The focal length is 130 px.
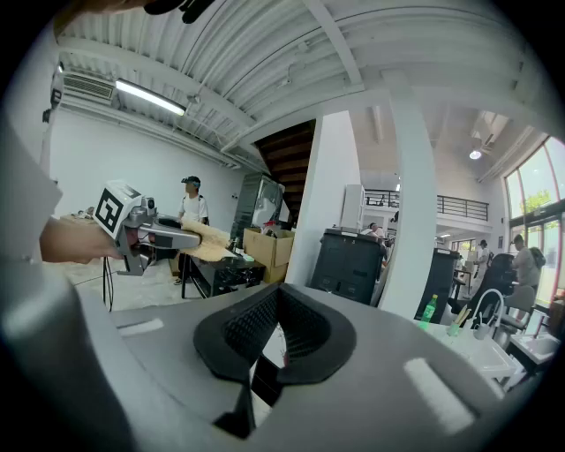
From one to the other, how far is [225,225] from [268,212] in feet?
6.37

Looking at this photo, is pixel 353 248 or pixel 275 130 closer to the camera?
pixel 353 248

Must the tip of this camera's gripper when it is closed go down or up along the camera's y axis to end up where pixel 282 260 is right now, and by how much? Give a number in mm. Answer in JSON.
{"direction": "down", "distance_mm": 326}

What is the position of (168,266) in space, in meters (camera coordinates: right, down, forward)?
(-2.226, 0.889, 2.065)

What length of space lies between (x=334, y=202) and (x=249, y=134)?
174.5 cm

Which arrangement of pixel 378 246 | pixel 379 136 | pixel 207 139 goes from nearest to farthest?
pixel 378 246 < pixel 207 139 < pixel 379 136

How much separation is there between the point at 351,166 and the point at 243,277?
2.67m

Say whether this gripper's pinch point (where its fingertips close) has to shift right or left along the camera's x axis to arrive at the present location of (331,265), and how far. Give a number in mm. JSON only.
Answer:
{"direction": "right", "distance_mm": 446}

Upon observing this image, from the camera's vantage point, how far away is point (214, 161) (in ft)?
9.82

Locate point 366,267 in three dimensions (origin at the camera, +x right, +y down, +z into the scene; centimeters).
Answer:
(68.5, 38.1, 93.7)

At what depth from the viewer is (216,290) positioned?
850mm

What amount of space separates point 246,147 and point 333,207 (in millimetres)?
2021

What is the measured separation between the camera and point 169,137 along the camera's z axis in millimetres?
1926

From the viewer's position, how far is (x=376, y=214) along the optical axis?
5.02 meters

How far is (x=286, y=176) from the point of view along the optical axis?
2.70 meters

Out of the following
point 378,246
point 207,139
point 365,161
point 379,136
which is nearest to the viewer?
point 378,246

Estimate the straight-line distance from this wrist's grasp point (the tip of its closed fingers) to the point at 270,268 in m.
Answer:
1.13

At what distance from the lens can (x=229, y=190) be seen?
11.302 feet

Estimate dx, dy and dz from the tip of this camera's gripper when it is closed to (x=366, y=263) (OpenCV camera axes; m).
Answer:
(0.693, 0.293, 0.838)

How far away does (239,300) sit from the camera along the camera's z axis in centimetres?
7.6

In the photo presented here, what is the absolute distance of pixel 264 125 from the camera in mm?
1697

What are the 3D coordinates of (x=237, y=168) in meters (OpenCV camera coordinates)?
(-1.143, -1.370, 3.239)

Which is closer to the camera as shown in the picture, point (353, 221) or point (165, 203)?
point (353, 221)

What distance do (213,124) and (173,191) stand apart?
5.454 ft

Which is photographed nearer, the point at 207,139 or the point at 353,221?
the point at 353,221

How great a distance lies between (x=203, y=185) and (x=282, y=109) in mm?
2506

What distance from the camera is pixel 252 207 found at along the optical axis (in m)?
1.90
